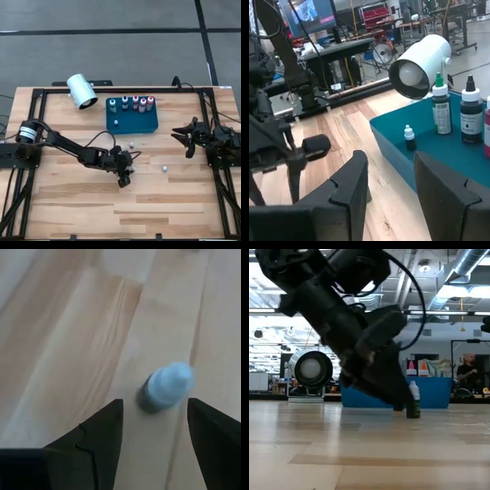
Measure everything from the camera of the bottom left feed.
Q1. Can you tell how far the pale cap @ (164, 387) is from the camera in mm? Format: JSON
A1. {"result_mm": 109}

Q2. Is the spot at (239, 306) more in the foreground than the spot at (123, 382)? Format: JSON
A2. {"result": false}

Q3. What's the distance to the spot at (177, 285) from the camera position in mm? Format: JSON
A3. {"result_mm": 165}

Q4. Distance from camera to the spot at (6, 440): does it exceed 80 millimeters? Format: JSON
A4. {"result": true}

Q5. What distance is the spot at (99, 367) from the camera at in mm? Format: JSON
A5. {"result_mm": 134}

